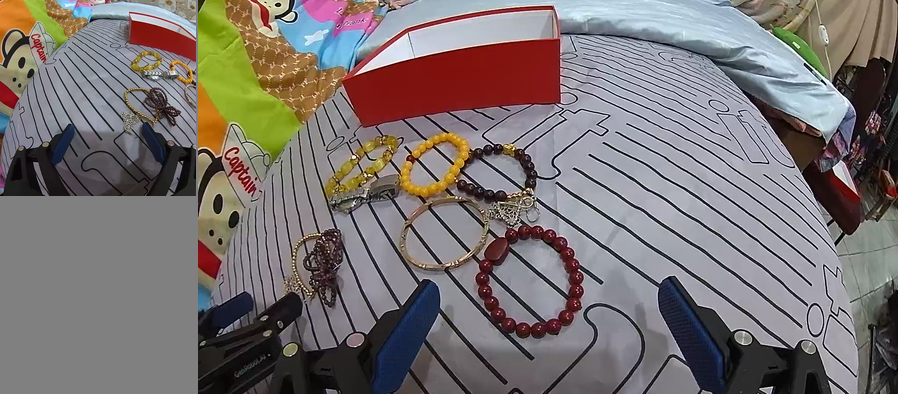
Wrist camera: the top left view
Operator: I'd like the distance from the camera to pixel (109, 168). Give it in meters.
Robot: Roughly 0.090 m.
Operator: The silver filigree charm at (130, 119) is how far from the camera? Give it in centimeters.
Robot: I'd say 11.8 cm.
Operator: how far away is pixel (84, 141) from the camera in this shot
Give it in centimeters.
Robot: Maybe 11.2 cm.
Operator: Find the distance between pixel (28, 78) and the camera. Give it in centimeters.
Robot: 17.9 cm from the camera.
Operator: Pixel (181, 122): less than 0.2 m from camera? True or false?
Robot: True
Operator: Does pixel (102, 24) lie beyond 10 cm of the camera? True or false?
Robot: True
